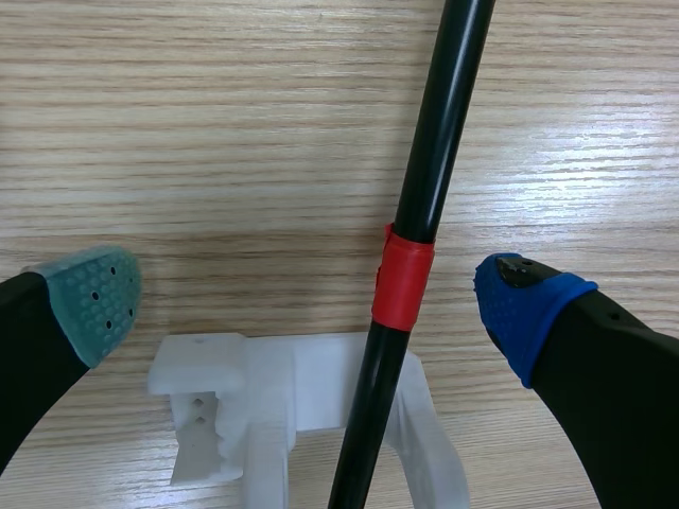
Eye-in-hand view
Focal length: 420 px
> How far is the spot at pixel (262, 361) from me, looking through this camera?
14.1 centimetres
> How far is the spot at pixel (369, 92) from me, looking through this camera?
12.5 centimetres
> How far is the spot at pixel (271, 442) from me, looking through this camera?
12.0 centimetres
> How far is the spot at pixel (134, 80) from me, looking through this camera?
11.3 centimetres
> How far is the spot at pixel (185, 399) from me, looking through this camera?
14.7 centimetres
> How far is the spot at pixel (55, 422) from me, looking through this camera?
15.1 centimetres
